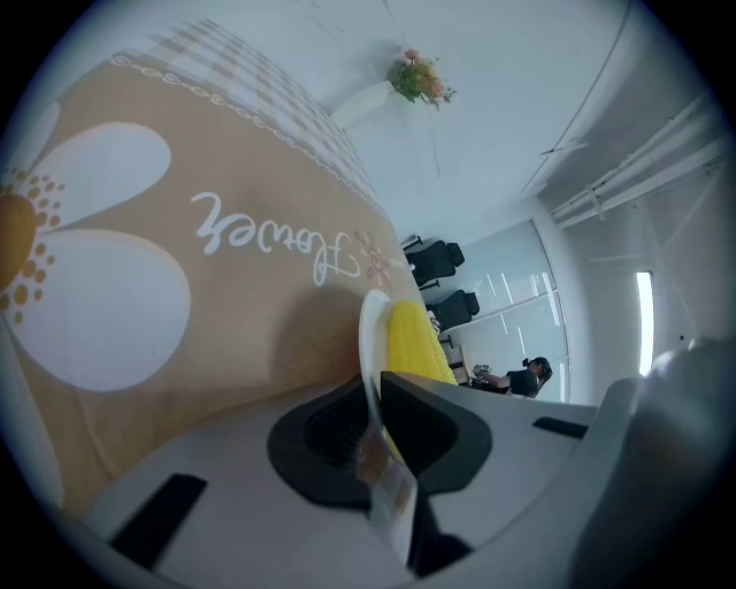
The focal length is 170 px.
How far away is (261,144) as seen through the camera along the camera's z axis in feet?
0.385

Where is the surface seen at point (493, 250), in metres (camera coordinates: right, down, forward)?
(1.699, -0.571, 2.092)

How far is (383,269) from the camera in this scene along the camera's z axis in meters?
0.282

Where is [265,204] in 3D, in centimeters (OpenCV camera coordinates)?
(-7.8, -6.4, 10.8)

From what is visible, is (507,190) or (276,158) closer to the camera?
(276,158)

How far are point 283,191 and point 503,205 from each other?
263.8cm

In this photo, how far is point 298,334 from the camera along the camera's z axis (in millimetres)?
100

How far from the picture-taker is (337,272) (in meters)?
0.163

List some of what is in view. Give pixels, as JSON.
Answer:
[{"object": "corn", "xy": [413, 339]}, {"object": "plate", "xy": [372, 335]}]

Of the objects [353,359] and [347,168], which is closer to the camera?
[353,359]

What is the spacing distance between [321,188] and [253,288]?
0.167m

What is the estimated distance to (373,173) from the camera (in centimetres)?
75.9

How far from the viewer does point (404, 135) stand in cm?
57.1

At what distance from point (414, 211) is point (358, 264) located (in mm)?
1349

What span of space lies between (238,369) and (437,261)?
2.392 meters

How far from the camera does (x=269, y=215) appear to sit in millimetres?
109

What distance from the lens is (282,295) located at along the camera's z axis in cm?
10.0

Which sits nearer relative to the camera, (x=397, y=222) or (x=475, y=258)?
(x=397, y=222)
